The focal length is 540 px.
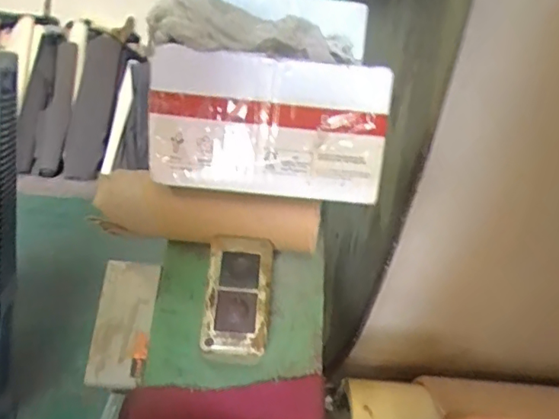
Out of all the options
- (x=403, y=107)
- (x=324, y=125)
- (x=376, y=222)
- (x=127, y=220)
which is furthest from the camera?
(x=376, y=222)

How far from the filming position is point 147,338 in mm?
381

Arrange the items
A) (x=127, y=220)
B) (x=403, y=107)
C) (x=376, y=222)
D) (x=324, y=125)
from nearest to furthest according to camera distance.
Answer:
1. (x=324, y=125)
2. (x=127, y=220)
3. (x=403, y=107)
4. (x=376, y=222)

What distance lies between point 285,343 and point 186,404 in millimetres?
77

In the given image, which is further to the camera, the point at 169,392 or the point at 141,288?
the point at 141,288

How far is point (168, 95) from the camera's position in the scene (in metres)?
0.329

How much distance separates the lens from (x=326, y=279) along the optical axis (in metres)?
0.401

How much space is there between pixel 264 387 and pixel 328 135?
16.7cm

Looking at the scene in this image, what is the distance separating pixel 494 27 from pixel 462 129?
7.7 centimetres

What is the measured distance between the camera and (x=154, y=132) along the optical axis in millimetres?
338

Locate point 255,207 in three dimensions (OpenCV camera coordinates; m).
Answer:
(-0.016, -0.001, 0.360)

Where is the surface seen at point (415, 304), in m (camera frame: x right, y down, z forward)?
(0.138, 0.096, 0.546)

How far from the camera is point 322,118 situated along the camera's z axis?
0.328 m

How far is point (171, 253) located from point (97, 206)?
63mm

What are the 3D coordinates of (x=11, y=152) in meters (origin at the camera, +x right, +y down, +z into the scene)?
(-1.044, -0.221, 2.101)

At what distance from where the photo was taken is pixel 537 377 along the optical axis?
658mm

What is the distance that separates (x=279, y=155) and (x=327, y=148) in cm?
3.0

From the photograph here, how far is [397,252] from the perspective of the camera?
0.473 m

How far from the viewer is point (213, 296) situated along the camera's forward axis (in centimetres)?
34.2

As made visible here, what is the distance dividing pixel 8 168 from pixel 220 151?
2.093 metres

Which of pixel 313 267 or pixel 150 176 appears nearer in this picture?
pixel 150 176

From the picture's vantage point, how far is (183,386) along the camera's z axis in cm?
35.4
